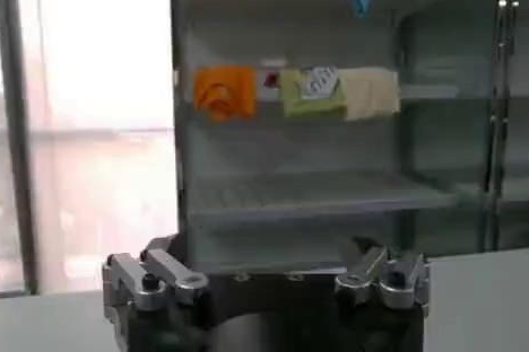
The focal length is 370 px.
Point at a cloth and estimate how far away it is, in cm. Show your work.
Position in the image: (224, 84)
Edge pixels: (193, 95), (255, 91)
Span in the image = √((255 - 193)² + (95 - 91)²) = 62 px
True span ≈ 17.9 cm
Depth = focal length × true span / span in the image = 370 × 17.9 / 62 = 106.8 cm
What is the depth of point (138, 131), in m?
1.63
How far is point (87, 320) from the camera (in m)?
0.48
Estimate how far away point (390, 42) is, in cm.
154.6
